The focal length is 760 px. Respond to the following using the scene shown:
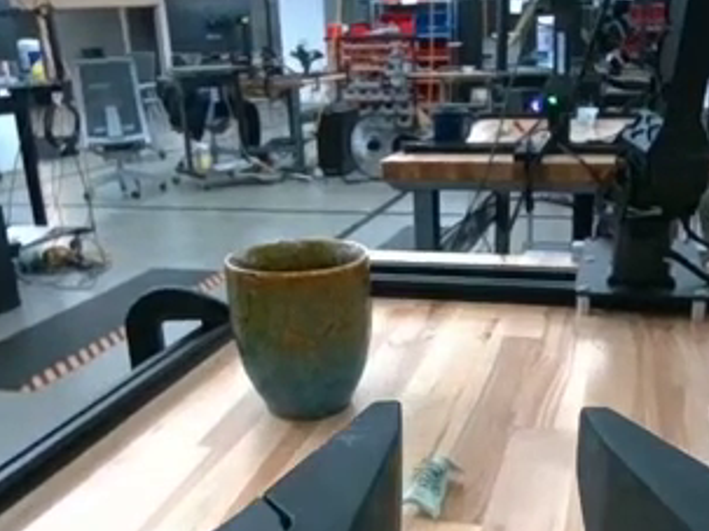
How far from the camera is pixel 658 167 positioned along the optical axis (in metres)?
0.659

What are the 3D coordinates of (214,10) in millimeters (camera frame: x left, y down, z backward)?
(945, -1744, -5446)

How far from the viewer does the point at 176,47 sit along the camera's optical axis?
18.260 feet

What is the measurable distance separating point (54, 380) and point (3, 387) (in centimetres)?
18.5

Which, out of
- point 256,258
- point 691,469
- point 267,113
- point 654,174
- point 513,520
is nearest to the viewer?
point 691,469

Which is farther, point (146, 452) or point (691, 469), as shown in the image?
point (146, 452)

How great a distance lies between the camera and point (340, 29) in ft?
17.168

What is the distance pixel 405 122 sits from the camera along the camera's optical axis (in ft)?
16.970

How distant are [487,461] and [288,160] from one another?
17.616 feet

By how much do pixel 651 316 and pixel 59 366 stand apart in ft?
9.272

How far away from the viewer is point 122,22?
18.114 feet

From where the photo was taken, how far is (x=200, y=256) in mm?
4074

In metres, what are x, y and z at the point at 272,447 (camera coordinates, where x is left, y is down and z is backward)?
(0.054, 0.124, -0.516)

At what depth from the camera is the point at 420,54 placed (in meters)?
5.109

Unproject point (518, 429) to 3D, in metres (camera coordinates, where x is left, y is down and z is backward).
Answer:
(-0.114, 0.114, -0.512)

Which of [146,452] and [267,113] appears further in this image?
[267,113]

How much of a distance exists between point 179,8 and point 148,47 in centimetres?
38.2

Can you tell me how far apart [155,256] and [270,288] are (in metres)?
3.772

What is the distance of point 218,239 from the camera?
14.374 feet

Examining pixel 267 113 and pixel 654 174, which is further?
pixel 267 113

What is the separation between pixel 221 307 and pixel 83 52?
5285 millimetres

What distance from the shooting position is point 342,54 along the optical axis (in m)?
5.277

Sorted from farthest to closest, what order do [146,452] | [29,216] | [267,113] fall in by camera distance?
1. [267,113]
2. [29,216]
3. [146,452]
